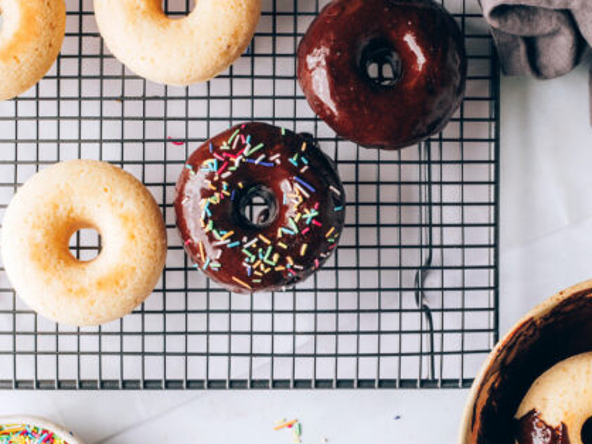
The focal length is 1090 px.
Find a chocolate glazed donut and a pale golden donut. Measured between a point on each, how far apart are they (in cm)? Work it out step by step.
Chocolate glazed donut: at (278, 216), depth ≈ 52.3 cm
Pale golden donut: at (71, 214), depth ≈ 52.8 cm
Gap across the image ≈ 10.0 cm
Depth gap = 52.8 - 52.3 = 0.5 cm
Straight-line distance = √(gap across the image² + depth gap²) = √(10.0² + 0.5²) = 10.0 cm
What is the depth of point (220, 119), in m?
0.569
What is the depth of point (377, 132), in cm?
51.8
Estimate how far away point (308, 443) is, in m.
0.587
